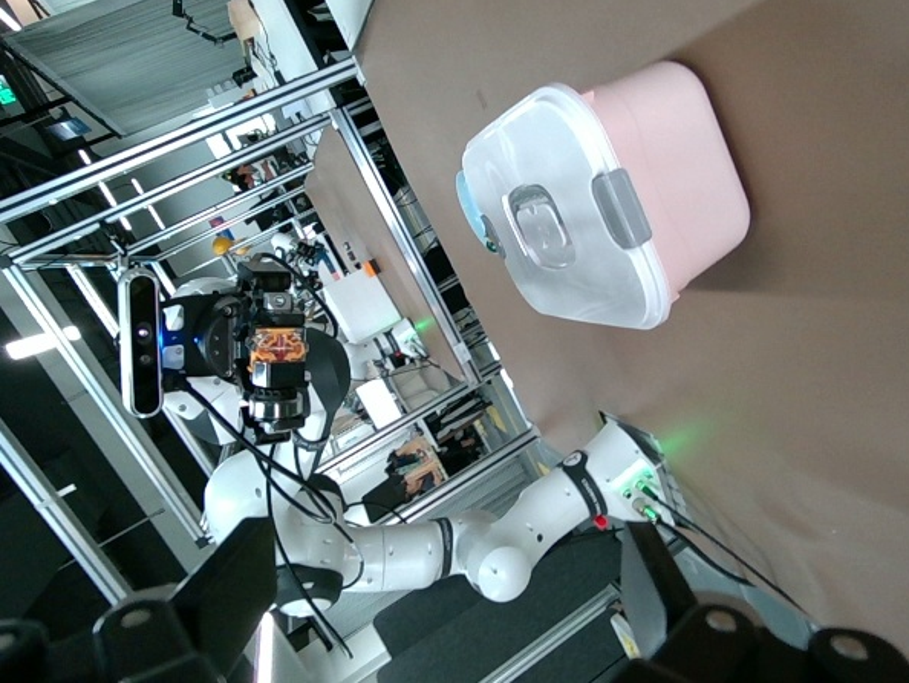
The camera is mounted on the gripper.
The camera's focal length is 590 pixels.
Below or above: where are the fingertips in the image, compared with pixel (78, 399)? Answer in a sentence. The fingertips appear below pixel (78, 399) in the image.
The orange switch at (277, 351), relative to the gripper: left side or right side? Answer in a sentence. To line up with the orange switch at (277, 351), the gripper must shift left.
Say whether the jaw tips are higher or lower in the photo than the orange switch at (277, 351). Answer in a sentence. In the photo, the jaw tips appear lower than the orange switch at (277, 351).
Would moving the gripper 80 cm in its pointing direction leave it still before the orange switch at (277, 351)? no
